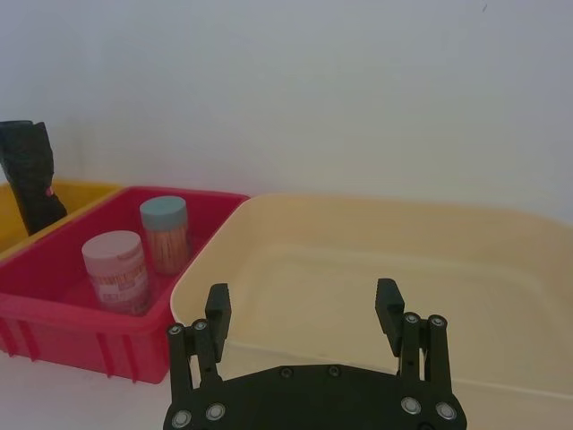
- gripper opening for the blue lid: 4.7 cm
